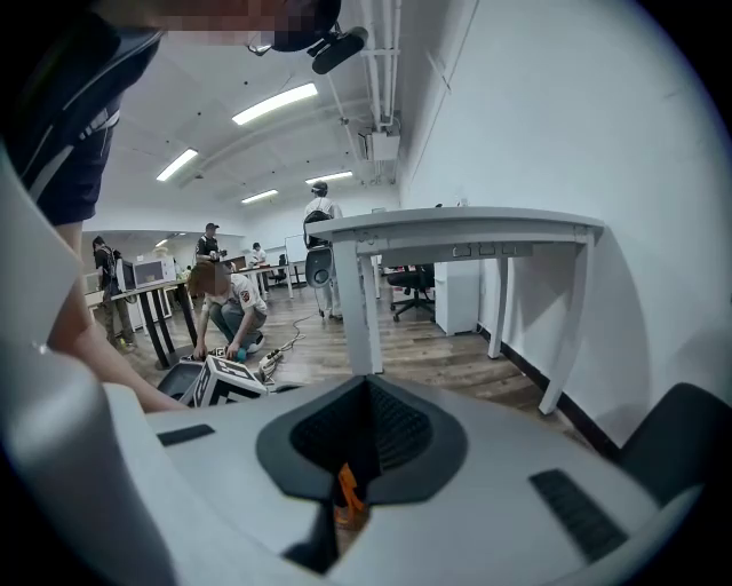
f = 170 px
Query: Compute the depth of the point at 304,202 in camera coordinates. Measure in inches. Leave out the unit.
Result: 192.2
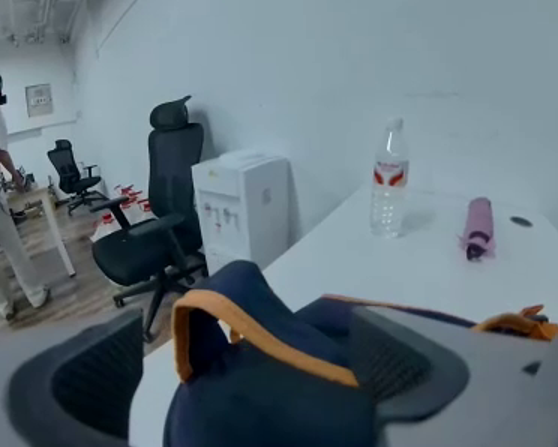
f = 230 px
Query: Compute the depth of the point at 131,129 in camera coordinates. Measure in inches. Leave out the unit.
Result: 67.5
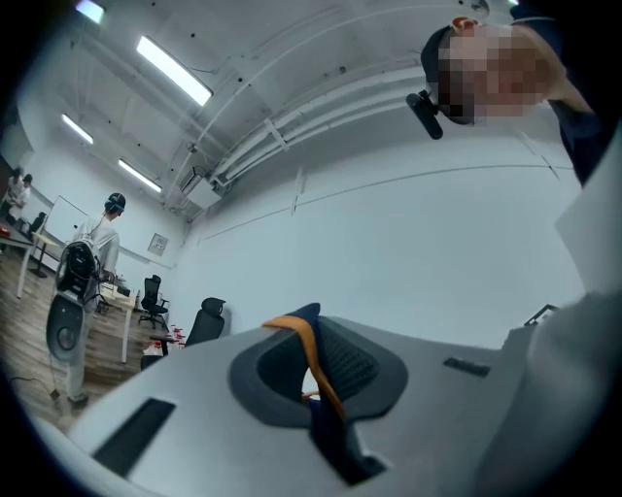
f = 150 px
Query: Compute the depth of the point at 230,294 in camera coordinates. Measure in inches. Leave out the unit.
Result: 53.7
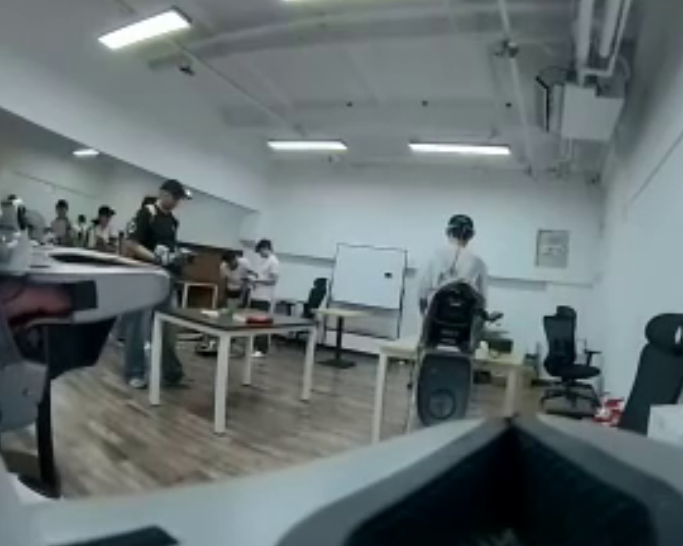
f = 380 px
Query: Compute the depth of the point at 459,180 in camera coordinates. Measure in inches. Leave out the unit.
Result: 199.5
